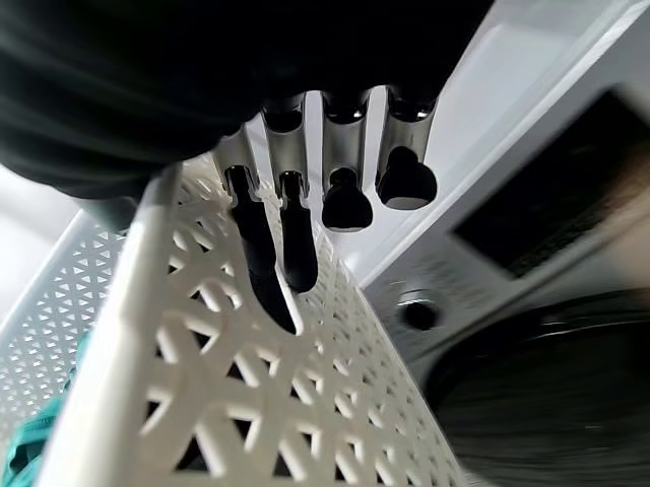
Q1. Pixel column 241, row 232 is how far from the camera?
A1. 4.5 inches.

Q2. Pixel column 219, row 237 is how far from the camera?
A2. 3.7 inches.

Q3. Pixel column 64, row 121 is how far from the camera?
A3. 1.9 inches.

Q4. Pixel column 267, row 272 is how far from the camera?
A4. 3.9 inches.

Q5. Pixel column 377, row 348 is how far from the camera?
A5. 7.1 inches.

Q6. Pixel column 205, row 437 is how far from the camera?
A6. 2.5 inches.

